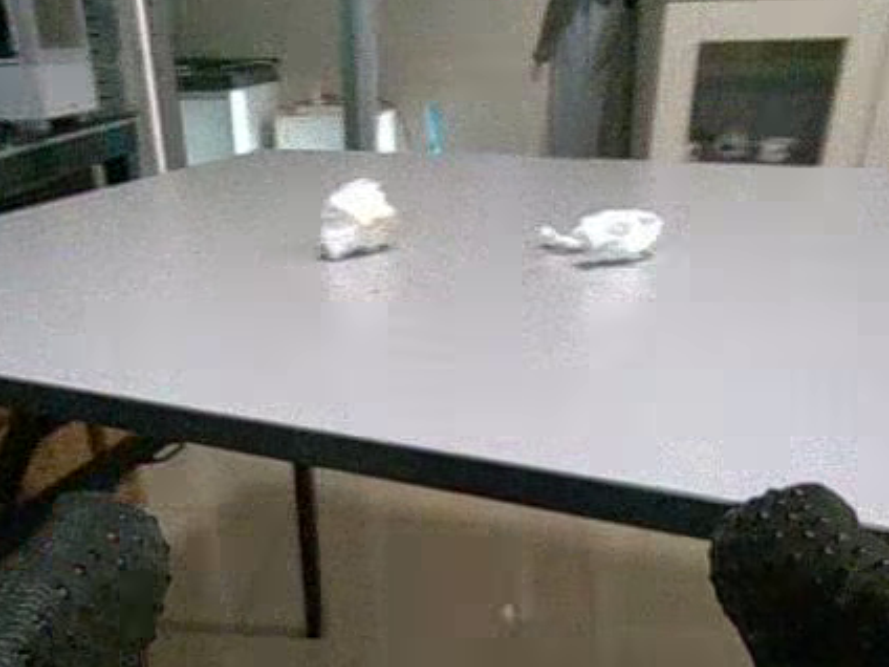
Any idea how wide the white tissue @ (357, 212) is? (in inches) Tell me briefly.
Measured across, the white tissue @ (357, 212) comes to 1.9 inches.
